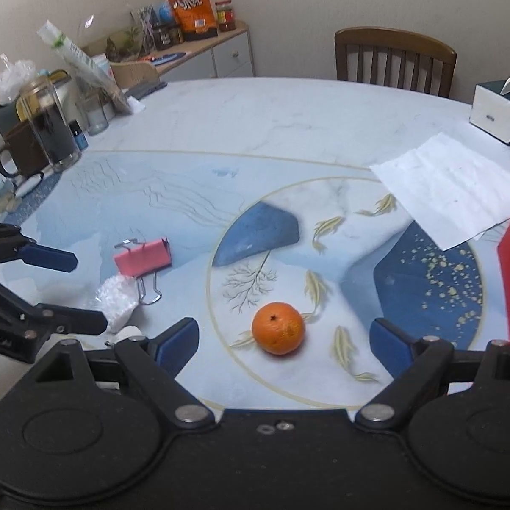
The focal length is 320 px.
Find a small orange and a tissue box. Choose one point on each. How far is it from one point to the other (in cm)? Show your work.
Small orange: pixel (277, 327), depth ≈ 20.5 cm
Tissue box: pixel (508, 117), depth ≈ 36.3 cm
Difference across the image ≈ 42.8 cm
Depth difference = 36.3 − 20.5 = 15.8 cm
Total distance = √(difference across the image² + depth difference²) = √(42.8² + 15.8²) = 45.6 cm
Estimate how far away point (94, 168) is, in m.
0.431
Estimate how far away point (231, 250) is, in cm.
29.0
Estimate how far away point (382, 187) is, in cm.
33.5
